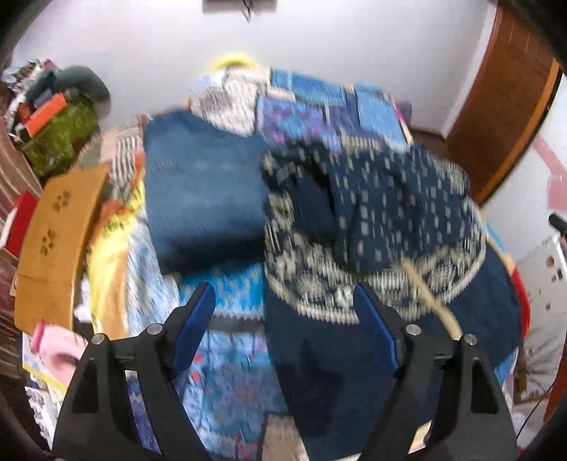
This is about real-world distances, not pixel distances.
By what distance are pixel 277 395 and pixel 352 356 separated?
0.116 m

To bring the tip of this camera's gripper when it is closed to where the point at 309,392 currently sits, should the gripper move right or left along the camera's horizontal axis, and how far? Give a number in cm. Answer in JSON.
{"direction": "right", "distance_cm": 3.1}

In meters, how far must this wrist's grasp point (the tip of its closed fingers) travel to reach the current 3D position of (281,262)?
0.136

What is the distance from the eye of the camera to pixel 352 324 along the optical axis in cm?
25.3

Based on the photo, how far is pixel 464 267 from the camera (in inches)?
9.92

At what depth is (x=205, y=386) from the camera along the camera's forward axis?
0.224m

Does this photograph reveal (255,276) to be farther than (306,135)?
No

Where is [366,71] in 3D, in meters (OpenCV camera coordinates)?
(0.604, -1.153, 1.199)

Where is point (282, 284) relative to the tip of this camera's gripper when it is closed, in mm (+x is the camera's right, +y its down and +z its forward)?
(-2, 36, 143)

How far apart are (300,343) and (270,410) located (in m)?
0.111

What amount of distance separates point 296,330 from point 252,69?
28.49 inches

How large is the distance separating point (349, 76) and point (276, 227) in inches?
60.66

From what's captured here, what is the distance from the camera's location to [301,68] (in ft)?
3.758

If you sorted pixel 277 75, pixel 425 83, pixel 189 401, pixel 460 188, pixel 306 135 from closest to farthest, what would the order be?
pixel 189 401 < pixel 460 188 < pixel 306 135 < pixel 277 75 < pixel 425 83

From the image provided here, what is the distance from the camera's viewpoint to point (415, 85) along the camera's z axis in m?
1.295

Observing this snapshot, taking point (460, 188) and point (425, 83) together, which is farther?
point (425, 83)

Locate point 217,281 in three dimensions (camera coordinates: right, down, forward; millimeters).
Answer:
(-103, 81, 320)

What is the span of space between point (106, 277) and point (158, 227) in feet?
0.516

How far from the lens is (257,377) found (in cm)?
24.5

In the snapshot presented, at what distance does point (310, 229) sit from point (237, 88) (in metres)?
0.467

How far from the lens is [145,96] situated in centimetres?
101.1

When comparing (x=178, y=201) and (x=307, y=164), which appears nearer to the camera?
(x=178, y=201)

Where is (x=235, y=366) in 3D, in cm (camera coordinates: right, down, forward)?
(-6.7, 19.0, 25.2)

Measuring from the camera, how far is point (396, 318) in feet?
0.268

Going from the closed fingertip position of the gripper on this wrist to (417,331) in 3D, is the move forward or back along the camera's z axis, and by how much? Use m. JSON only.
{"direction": "back", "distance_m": 0.060}

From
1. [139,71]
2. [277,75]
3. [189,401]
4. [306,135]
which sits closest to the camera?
[189,401]

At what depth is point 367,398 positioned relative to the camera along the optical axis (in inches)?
6.92
